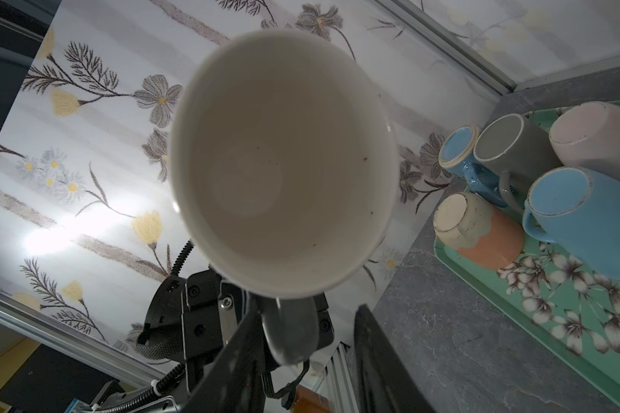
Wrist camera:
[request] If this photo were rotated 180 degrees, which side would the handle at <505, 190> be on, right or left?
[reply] left
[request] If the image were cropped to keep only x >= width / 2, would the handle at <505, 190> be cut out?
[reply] no
